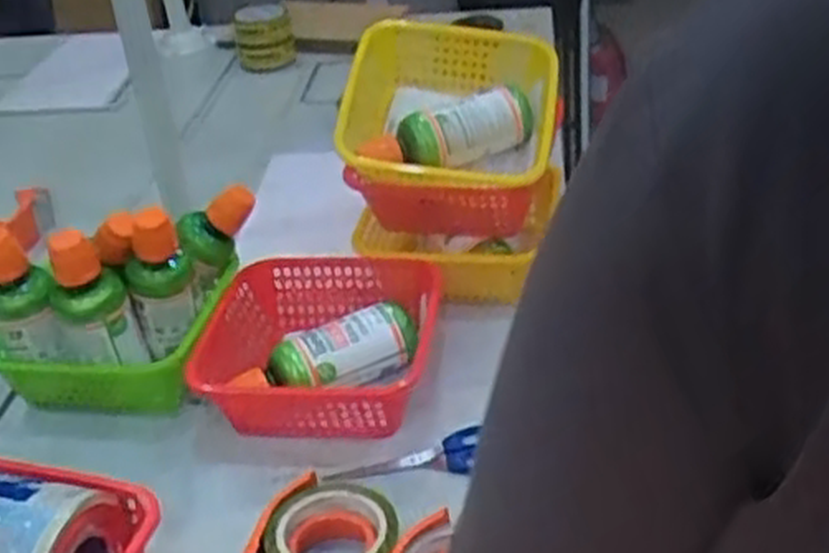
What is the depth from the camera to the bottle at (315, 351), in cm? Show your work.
Opposite edges: (233, 385), (414, 323)
Real size across the line of sight ≈ 18.8 cm
Apparent size = √((414 - 233)² + (385 - 323)²) = 191 px
Focal length ≈ 960 px
Distance = focal length · real size / apparent size = 960 · 18.8 / 191 = 94.5 cm
